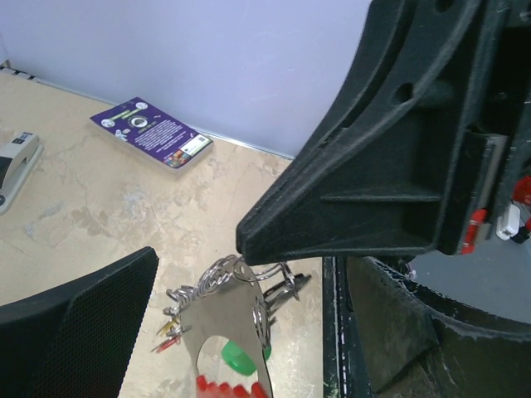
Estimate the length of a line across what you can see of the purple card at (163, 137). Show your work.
Physical size ≈ 19.5 cm
Opposite edges: (112, 108), (194, 156)
Apparent size = √((194 - 112)² + (156 - 108)²) = 95 px
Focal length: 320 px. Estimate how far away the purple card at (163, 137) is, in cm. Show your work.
Depth = focal length × physical size / apparent size = 320 × 19.5 / 95 = 65.7 cm
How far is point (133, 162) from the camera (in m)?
0.593
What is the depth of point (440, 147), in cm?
12.2
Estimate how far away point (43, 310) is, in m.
0.073
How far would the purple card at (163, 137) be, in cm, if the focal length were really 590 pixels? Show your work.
Depth = focal length × physical size / apparent size = 590 × 19.5 / 95 = 121.1 cm
